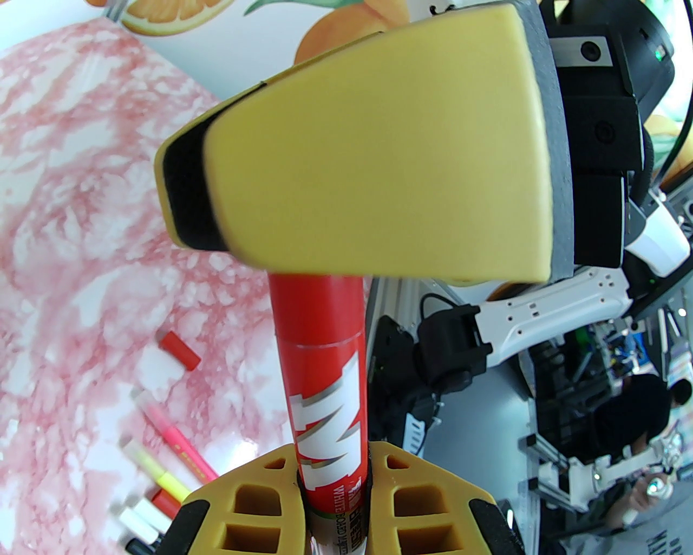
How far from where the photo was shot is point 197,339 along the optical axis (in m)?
0.319

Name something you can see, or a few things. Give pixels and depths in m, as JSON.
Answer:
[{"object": "red-labelled whiteboard pen", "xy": [327, 428], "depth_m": 0.061}, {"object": "loose red cap", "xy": [178, 349], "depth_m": 0.290}]

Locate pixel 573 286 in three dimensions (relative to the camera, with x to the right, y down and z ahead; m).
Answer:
(0.258, 0.008, 0.335)

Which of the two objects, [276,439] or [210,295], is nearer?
[276,439]

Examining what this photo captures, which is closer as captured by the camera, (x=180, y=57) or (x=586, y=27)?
(x=586, y=27)

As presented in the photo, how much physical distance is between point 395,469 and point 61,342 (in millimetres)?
276

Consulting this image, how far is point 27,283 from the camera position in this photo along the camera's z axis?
0.714 feet

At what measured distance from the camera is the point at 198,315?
1.088ft

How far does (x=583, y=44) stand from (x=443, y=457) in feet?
1.716

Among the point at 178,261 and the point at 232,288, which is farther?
the point at 232,288

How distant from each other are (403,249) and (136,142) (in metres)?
0.448

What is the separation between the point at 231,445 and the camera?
11.32 inches

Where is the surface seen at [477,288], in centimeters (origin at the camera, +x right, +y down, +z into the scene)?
(28.9, 2.0, 71.4)

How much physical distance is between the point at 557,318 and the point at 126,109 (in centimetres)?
57.5

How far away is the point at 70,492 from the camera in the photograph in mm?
169

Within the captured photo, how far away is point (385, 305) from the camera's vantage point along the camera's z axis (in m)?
0.553

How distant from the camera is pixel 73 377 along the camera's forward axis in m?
0.219

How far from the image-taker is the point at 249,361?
346 mm
